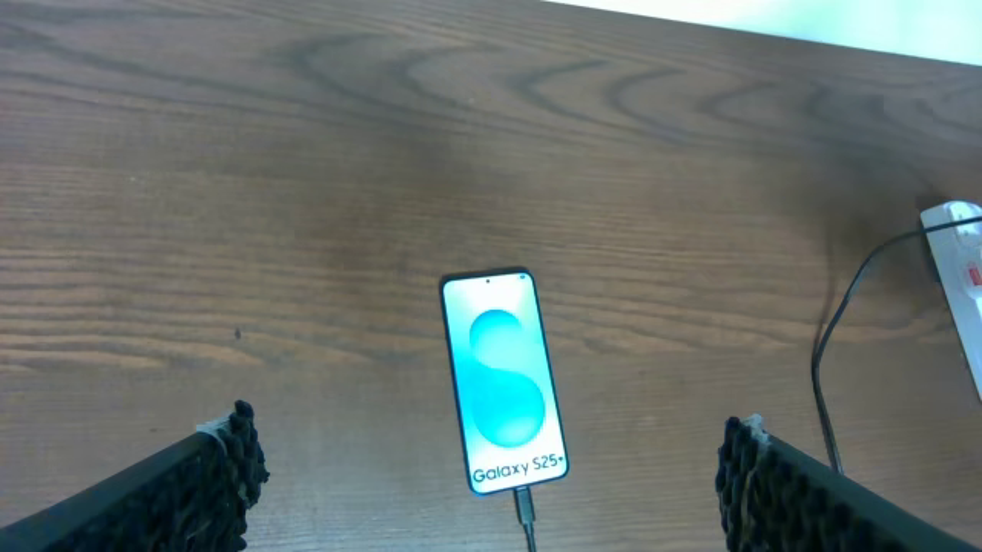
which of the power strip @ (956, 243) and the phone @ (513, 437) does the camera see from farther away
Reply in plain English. Checking the power strip @ (956, 243) against the phone @ (513, 437), the farther from the camera turns out to be the power strip.
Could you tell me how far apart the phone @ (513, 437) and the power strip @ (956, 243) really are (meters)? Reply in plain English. The actual distance between the phone @ (513, 437) and the power strip @ (956, 243) is close to 0.498 meters.
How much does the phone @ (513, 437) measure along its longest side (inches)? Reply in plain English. The real-world length of the phone @ (513, 437) comes to approximately 6.2 inches.
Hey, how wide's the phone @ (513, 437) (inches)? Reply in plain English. The physical width of the phone @ (513, 437) comes out to 2.9 inches.
